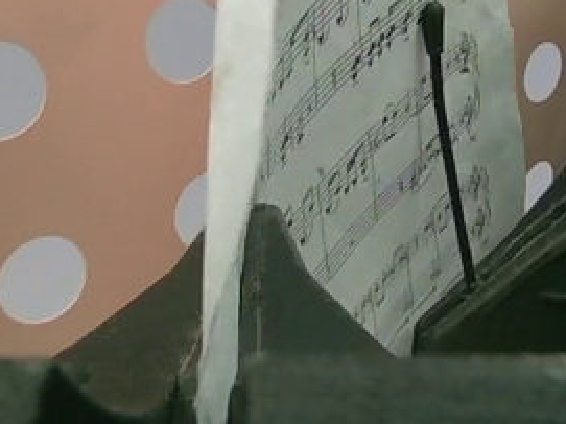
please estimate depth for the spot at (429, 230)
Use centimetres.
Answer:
22.3 centimetres
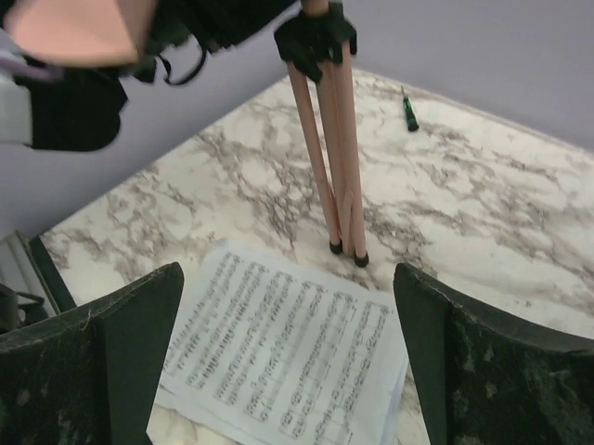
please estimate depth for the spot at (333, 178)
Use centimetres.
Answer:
37.9 centimetres
